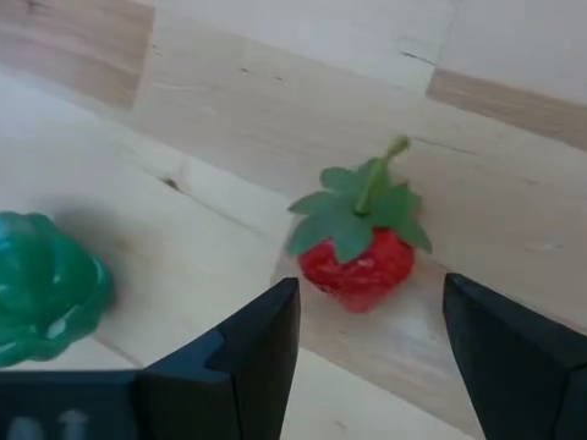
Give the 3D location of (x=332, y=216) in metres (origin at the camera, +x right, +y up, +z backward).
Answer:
(0.011, 0.001, -0.108)

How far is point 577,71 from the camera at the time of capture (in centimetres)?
9.6

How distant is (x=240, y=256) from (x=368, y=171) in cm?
5.5

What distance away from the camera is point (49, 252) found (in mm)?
145

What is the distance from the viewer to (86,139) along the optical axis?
0.543 ft

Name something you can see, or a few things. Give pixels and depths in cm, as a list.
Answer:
- small strawberry (358, 249): 10.3 cm

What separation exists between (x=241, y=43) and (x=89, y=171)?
0.08 meters

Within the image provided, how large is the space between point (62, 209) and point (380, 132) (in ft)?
0.45

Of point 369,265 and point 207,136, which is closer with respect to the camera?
point 369,265

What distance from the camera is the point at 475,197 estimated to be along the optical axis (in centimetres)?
10.9

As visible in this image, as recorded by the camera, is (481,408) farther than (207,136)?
No

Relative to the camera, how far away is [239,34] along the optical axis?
0.439ft

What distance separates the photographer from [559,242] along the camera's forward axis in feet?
0.33

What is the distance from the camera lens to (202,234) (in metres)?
0.15

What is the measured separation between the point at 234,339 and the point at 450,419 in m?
0.09

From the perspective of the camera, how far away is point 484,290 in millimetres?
90

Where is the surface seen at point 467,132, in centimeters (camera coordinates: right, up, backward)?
(5.0, 2.5, -10.8)

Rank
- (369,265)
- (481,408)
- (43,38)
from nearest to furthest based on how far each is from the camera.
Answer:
1. (481,408)
2. (369,265)
3. (43,38)
